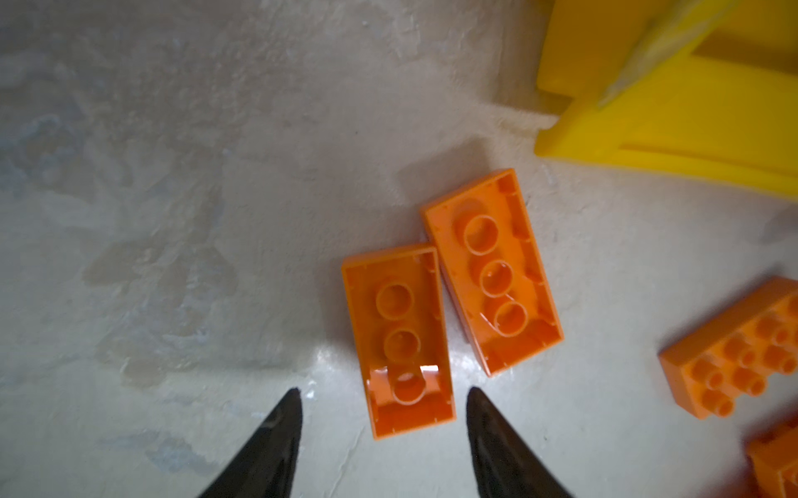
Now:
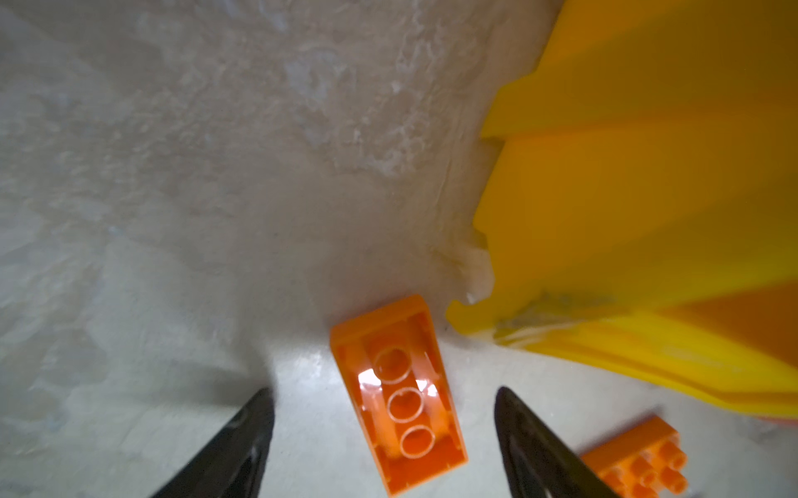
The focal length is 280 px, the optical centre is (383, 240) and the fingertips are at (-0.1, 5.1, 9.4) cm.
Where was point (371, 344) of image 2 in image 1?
[459, 217]
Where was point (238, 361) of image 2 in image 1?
[340, 260]
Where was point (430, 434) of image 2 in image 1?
[523, 312]
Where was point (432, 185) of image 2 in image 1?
[490, 56]
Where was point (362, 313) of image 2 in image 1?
[445, 194]
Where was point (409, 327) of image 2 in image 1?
[496, 195]
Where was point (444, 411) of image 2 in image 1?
[536, 283]
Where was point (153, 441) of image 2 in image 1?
[280, 347]
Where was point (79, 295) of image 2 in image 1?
[207, 216]
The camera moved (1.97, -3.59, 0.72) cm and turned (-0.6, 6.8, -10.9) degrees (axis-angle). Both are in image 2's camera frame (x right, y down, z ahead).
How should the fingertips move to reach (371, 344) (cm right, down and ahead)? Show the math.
Match in image 1: (459, 217)
Lens distortion: small
With the camera's turn undone = (459, 217) rotated by (0.6, -6.8, 10.9) degrees = (428, 226)
Disparity in y = 226 - 344 = -118 px
Pixels from centre = 226 - 240 = -14 px
Depth = (focal length * move down - pixels from centre * move ahead) / disparity = (280 * (-3.59) - (-14) * 0.72) / (-118) = (-1005.2 - (-10.08)) / (-118) = -995.12 / (-118) = 8.4 cm
Right of the camera ~ -0.3 cm
Down from the camera ~ 2.9 cm
Offset = (right, down, depth) - fingertips = (-0.3, 2.9, 8.4) - (-0.1, 5.1, 9.4) = (-0.2, -2.2, -1.0) cm
Is that point where the fingertips would close? no
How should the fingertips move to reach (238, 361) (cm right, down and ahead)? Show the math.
Match in image 1: (340, 260)
Lens distortion: small
With the camera's turn undone = (340, 260) rotated by (0.6, -6.8, 10.9) degrees = (303, 246)
Disparity in y = 246 - 361 = -115 px
Pixels from centre = 246 - 240 = 6 px
Depth = (focal length * move down - pixels from centre * move ahead) / disparity = (280 * (-3.59) - 6 * 0.72) / (-115) = (-1005.2 - 4.32) / (-115) = -1009.52 / (-115) = 8.8 cm
Right of the camera ~ -4.5 cm
Down from the camera ~ 3.6 cm
Offset = (right, down, depth) - fingertips = (-4.5, 3.6, 8.8) - (-0.1, 5.1, 9.4) = (-4.4, -1.5, -0.6) cm
Is that point where the fingertips would close? maybe
